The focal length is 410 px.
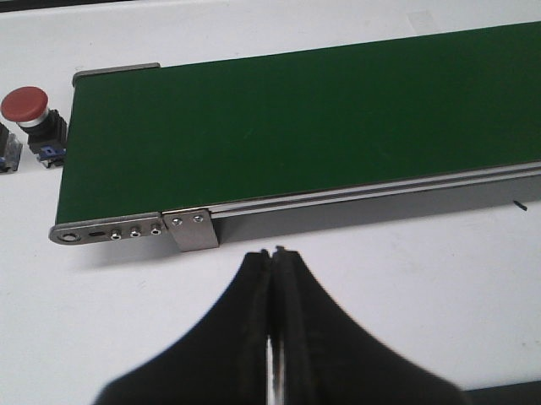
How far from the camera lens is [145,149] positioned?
334 mm

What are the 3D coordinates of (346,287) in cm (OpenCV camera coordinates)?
(6.2, 8.6, 34.4)

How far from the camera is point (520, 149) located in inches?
12.80

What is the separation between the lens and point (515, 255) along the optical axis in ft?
1.164

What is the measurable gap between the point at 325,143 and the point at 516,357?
217mm

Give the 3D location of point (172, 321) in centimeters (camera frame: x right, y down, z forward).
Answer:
(-7.9, 11.1, 33.3)

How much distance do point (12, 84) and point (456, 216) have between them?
19.29 inches

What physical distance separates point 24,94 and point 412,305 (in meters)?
0.373

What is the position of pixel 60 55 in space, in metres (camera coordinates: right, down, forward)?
(-0.249, -0.152, 0.493)

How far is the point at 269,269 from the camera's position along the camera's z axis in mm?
105

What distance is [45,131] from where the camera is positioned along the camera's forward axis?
0.376 metres

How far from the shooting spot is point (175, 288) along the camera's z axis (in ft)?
1.138

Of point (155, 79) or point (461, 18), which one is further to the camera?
point (461, 18)

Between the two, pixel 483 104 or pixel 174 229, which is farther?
pixel 483 104

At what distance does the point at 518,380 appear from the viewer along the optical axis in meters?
0.305

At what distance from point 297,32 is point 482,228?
0.305 metres

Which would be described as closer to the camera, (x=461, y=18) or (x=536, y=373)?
(x=536, y=373)

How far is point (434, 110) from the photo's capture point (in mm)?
347

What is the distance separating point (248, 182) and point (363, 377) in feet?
0.849

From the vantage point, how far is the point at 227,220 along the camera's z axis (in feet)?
1.240

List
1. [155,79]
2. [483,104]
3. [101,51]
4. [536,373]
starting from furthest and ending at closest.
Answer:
1. [101,51]
2. [155,79]
3. [483,104]
4. [536,373]

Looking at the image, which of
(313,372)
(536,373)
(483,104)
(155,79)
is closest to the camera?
(313,372)

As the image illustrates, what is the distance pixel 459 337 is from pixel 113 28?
50.0cm
